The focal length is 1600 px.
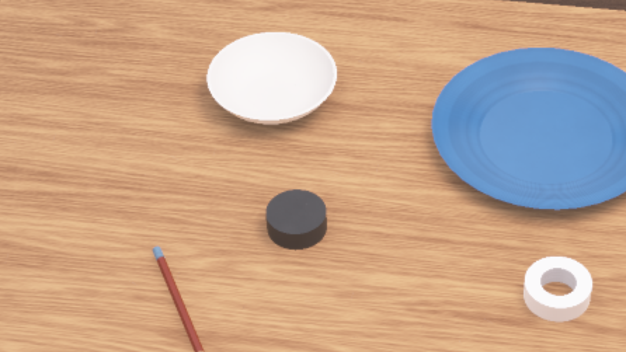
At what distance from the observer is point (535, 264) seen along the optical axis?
4.572 ft

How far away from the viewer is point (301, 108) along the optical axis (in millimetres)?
1561

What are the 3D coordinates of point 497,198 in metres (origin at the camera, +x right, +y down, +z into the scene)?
(0.168, 0.020, 1.449)

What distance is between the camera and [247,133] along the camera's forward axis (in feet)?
5.073

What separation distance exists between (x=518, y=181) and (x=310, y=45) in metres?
0.260

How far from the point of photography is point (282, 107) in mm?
1565

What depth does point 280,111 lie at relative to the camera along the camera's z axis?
1.561 metres

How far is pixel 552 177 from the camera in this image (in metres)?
1.486

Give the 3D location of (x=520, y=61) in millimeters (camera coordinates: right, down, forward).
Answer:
(206, -114, 1582)

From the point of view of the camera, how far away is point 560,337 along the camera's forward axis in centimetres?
136.1

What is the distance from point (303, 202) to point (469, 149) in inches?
6.84

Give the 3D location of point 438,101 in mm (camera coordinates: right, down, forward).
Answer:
(121, -72, 1540)

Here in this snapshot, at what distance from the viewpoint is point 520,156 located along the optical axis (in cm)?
150.7

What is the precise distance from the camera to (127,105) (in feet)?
5.182
